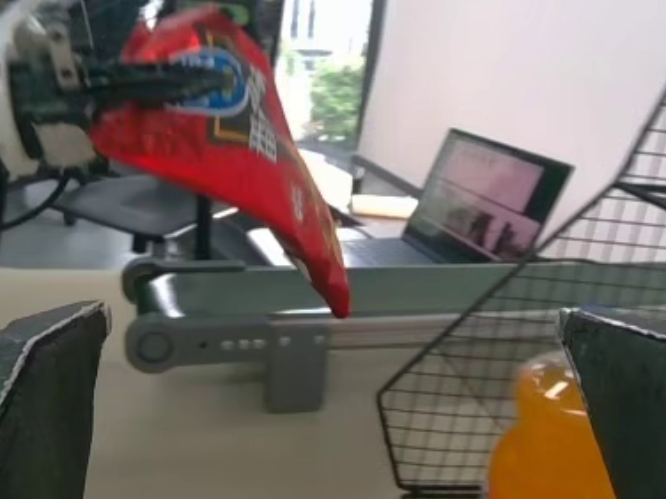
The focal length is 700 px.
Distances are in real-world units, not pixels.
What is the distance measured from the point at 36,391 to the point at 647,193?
13.72 inches

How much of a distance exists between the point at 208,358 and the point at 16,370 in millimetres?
389

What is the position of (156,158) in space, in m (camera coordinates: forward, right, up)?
(0.339, -0.087, 0.045)

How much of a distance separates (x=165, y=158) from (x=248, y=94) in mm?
66

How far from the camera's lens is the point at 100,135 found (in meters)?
0.336

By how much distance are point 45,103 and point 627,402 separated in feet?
1.024

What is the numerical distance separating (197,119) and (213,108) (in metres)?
0.011

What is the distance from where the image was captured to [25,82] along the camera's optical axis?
33.1cm

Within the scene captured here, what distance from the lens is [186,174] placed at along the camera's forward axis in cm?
34.4

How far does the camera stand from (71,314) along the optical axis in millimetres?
89

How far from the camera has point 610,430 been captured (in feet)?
0.306

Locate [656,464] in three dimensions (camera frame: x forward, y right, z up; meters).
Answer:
(0.083, 0.037, -0.025)

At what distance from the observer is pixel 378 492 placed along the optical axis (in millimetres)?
421

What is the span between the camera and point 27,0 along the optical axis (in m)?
0.338

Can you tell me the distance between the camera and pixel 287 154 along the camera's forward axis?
39.7 cm

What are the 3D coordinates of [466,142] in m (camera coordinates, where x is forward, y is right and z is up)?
(1.162, 0.217, 0.175)

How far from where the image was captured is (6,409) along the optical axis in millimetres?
66

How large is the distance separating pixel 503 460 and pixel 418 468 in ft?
0.384
